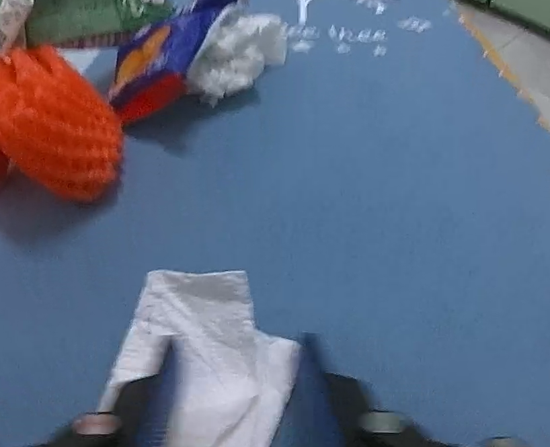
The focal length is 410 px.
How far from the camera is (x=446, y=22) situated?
32.2cm

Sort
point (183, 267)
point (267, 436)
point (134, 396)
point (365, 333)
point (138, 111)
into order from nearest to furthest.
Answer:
point (134, 396) < point (267, 436) < point (365, 333) < point (183, 267) < point (138, 111)

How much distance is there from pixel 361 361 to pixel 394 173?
0.096 m

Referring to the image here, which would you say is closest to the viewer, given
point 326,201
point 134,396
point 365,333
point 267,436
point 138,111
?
point 134,396

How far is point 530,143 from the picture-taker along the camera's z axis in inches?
8.20

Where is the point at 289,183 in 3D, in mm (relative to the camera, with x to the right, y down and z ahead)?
(7, -18, 187)

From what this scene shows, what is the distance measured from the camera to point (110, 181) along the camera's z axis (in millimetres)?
194

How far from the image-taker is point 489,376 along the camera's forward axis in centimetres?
12.2

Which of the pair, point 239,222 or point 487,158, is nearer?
point 239,222

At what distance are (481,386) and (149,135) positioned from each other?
0.655 ft

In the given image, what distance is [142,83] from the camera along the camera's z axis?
0.663ft

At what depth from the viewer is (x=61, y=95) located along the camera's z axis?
15.3 centimetres

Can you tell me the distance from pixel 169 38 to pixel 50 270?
13.8 centimetres

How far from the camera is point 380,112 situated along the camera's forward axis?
22.4 cm

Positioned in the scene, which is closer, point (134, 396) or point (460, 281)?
point (134, 396)

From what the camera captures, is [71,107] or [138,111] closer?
[71,107]

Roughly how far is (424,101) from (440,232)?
10.5 cm

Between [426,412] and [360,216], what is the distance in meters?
0.085

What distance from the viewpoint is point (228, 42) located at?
21.5 centimetres

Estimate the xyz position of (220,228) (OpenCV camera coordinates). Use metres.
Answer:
(-0.022, 0.002, 0.170)

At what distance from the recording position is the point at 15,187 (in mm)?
197

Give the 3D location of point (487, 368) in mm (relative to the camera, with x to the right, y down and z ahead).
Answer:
(75, 49, 124)

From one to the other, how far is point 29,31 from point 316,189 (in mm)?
179
